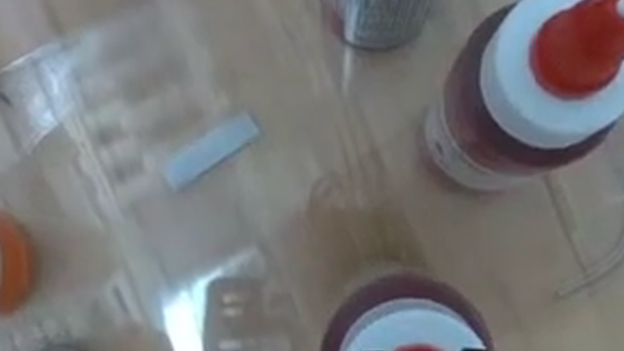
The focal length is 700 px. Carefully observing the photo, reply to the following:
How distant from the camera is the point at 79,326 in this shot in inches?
8.85

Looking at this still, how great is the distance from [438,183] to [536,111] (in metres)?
0.099

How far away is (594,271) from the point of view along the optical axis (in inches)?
8.54

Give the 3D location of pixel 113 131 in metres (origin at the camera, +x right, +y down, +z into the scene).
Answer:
(-0.062, -0.013, 0.231)

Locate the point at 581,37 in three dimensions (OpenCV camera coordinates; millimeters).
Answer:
(44, -22, 114)

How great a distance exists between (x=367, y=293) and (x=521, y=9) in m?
0.059

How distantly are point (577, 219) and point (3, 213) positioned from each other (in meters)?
0.181

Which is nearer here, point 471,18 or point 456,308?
point 456,308

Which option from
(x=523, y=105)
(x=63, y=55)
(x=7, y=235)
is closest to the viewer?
(x=523, y=105)

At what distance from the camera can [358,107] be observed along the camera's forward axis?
0.746 ft

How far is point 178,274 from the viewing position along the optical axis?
0.225 m

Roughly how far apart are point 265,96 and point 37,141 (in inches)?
2.90

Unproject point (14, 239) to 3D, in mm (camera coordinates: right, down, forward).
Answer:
(-89, 20, 217)

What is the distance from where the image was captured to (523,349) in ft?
0.707

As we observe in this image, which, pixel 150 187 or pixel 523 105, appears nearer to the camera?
pixel 523 105

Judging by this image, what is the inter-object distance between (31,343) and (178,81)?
0.096 m

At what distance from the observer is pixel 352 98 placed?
8.97 inches

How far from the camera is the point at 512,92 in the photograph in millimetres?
126

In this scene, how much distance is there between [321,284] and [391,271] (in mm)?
22

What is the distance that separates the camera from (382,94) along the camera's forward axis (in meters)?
0.228

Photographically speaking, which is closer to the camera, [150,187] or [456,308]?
[456,308]

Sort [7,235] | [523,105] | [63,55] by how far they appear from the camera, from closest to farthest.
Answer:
[523,105] → [7,235] → [63,55]

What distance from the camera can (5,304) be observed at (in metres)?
0.212
